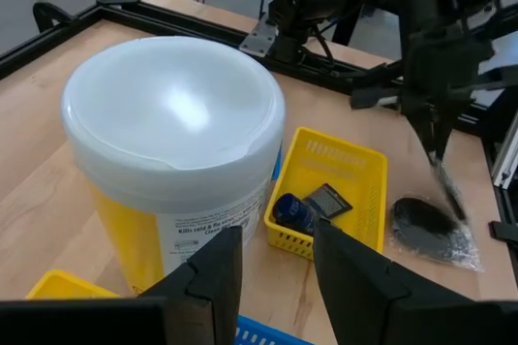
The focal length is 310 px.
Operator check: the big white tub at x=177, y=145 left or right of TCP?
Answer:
left
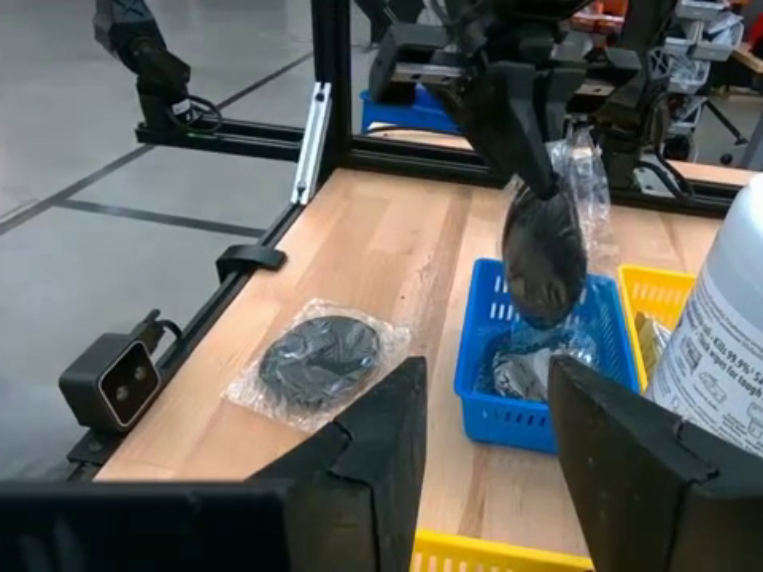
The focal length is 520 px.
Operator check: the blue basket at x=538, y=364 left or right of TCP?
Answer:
right
